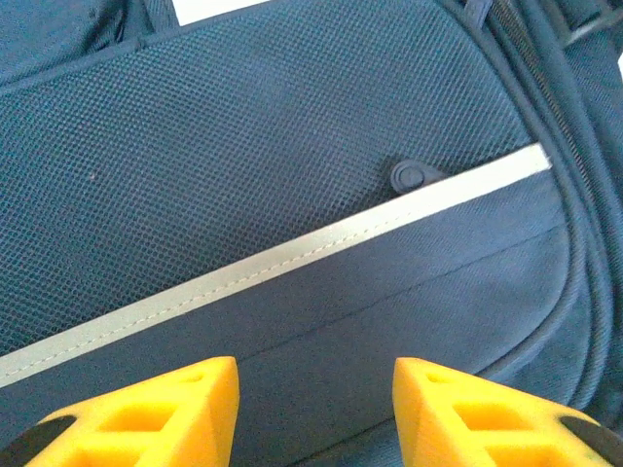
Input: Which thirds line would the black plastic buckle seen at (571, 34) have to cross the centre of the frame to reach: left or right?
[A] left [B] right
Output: A
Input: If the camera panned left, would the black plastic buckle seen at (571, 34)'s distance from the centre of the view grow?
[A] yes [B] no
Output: A
